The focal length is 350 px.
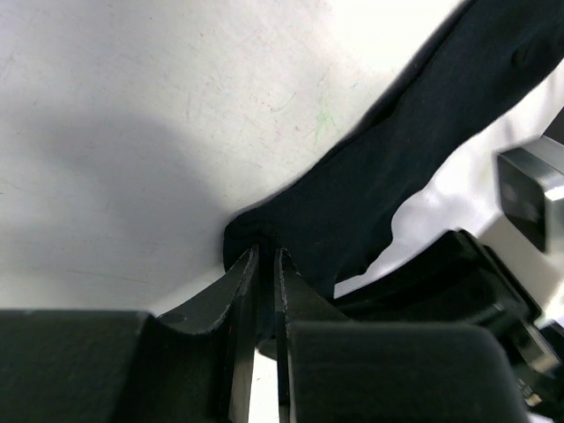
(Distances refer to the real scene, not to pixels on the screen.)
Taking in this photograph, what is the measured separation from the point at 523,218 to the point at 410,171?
5.9cm

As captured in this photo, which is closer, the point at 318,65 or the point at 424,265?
the point at 318,65

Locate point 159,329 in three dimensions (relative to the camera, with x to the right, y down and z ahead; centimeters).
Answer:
(-1.4, 1.4, 4.0)

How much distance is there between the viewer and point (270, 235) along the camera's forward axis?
0.16m

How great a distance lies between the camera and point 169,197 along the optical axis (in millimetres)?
119

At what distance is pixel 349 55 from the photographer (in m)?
0.13

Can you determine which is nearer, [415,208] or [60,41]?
[60,41]

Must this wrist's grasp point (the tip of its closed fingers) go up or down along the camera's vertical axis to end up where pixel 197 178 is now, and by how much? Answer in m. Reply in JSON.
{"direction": "up", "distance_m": 0.030}

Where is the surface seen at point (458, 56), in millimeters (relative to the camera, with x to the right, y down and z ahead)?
(85, -75, 164)

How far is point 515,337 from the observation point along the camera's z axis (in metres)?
0.15

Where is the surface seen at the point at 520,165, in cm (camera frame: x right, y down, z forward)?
(10.9, -2.2, 15.5)

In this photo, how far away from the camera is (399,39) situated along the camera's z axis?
145mm

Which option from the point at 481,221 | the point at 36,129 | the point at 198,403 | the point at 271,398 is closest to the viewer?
the point at 198,403

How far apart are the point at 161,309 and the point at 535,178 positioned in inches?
6.64

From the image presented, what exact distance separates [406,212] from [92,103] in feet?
0.69

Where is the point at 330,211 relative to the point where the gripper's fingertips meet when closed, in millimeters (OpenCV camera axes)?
(30, -19, 21)

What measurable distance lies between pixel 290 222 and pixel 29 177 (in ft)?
0.33

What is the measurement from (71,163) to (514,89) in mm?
236

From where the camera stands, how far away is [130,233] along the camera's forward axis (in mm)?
117

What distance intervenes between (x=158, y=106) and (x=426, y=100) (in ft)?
0.42

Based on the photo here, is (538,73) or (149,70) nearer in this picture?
(149,70)

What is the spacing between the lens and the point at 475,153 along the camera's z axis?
263 mm

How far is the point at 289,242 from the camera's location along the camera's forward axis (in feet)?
0.54

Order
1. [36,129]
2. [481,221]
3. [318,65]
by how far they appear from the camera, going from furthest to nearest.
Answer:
[481,221], [318,65], [36,129]

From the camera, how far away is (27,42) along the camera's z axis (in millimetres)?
75

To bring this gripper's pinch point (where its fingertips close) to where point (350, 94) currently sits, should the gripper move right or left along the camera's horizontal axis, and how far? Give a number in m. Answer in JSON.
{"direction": "right", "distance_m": 0.035}

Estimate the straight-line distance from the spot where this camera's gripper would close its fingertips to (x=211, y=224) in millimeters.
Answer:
28
